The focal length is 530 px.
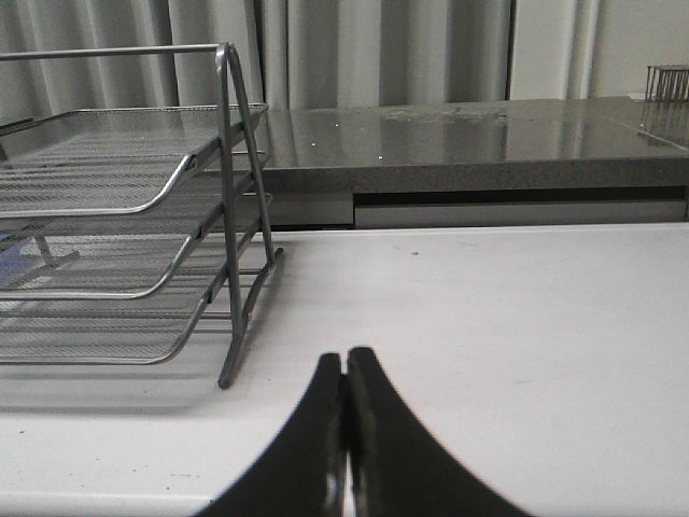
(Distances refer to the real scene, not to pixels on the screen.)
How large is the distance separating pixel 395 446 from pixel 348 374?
0.086ft

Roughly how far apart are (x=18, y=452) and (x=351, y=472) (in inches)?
15.16

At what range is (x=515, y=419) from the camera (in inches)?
15.53

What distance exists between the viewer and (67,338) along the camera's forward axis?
1.687ft

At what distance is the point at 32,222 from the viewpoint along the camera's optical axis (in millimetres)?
383

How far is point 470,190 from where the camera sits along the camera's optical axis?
2.401 ft

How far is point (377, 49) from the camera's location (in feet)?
4.078

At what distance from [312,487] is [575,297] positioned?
554 mm

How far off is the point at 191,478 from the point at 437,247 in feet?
1.425

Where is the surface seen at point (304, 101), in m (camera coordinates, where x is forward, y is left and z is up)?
(1.307, 0.091, 0.355)

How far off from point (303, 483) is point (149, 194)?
1.228 ft

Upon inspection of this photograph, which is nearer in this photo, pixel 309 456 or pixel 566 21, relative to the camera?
pixel 309 456

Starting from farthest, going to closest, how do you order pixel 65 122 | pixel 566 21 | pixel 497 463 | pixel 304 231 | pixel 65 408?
pixel 566 21, pixel 304 231, pixel 65 122, pixel 65 408, pixel 497 463

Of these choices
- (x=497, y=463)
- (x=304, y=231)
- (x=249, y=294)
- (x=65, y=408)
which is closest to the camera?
(x=497, y=463)

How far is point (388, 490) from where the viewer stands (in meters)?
0.065

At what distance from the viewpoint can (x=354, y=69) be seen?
1.292 m

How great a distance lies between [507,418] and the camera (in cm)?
39.6

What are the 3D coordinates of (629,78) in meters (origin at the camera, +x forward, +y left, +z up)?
(1.222, -0.658, 0.383)

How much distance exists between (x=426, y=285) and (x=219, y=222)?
0.252 m

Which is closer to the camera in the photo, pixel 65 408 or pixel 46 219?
pixel 46 219

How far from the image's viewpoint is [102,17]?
1.265 meters

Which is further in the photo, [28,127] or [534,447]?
[28,127]

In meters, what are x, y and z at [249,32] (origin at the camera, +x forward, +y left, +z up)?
(1.249, 0.215, 0.499)
